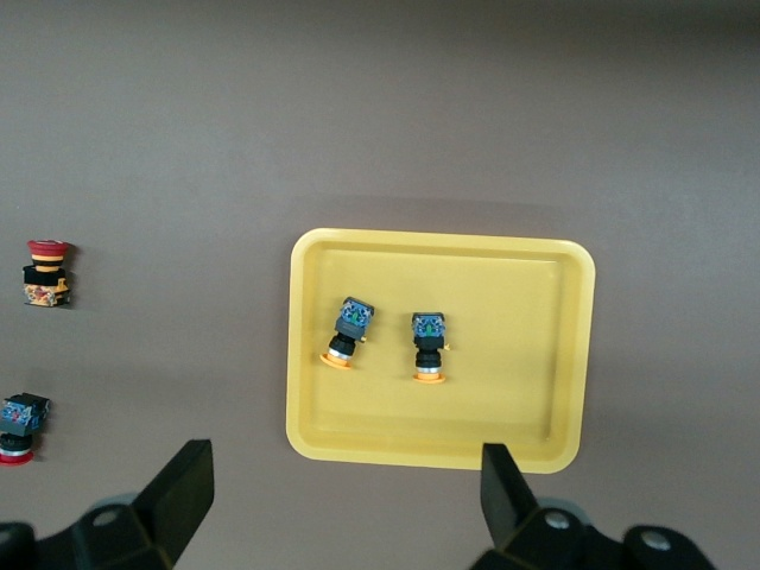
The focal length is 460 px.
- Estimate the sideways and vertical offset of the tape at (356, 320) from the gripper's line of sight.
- No tape in view
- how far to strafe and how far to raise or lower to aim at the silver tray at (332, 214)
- Silver tray not found
